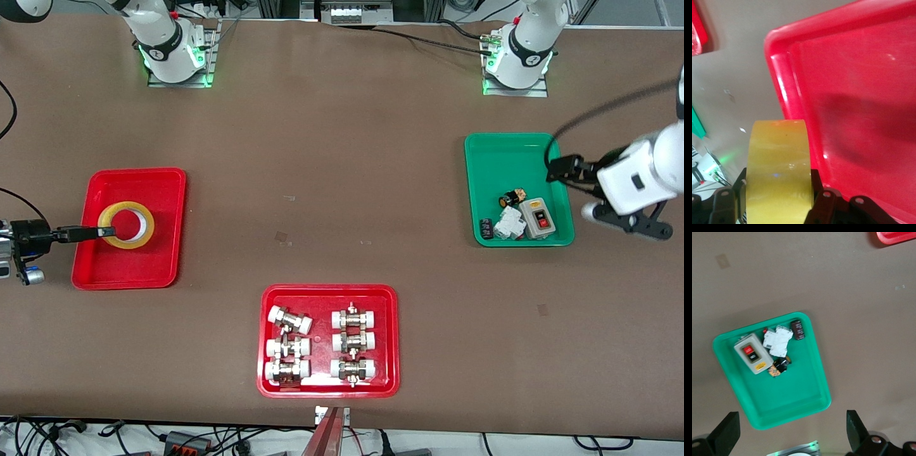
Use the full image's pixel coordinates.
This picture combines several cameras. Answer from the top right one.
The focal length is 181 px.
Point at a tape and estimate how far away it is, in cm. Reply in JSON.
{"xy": [779, 163], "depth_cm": 14.7}
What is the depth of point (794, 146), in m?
0.155
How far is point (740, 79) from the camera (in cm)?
42.1
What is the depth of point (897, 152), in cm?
22.6
